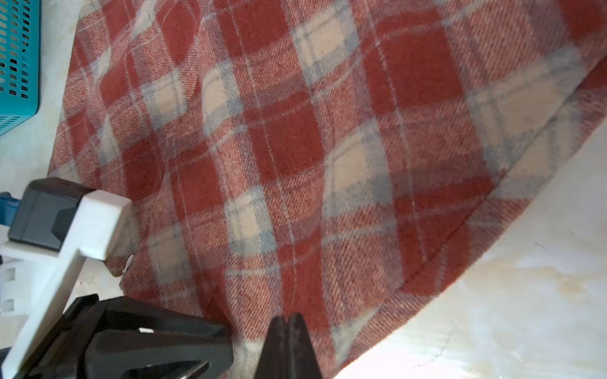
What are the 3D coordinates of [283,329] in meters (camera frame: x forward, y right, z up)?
(0.086, -0.006, -0.038)

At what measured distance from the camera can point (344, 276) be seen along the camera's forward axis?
6.02 inches

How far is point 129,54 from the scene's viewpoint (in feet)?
0.860

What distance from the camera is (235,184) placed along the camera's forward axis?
204 mm

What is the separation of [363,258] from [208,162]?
134mm

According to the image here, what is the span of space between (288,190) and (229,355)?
0.107 meters

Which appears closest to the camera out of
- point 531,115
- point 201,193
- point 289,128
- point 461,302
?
point 531,115

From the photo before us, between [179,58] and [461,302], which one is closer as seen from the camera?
[461,302]

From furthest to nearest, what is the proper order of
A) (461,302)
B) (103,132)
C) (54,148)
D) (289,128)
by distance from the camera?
1. (54,148)
2. (103,132)
3. (289,128)
4. (461,302)

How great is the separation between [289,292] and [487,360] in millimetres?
108

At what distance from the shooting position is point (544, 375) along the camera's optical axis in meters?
0.143

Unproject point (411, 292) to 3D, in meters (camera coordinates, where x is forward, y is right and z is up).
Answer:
(0.145, 0.052, -0.047)

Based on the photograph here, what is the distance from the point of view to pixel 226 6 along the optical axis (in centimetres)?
20.2

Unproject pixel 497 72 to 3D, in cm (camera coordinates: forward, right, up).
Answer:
(13.2, 8.9, 5.1)

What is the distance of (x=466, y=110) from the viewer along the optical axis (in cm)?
13.7

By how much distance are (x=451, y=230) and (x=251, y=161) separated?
0.416 ft

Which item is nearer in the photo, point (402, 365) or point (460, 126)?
point (460, 126)

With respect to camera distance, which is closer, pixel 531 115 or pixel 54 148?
pixel 531 115

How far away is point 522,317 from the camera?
147 millimetres

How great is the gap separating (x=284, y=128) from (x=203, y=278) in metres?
0.127

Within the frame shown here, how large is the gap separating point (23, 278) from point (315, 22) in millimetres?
221

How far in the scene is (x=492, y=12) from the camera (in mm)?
131

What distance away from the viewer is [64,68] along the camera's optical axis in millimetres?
352
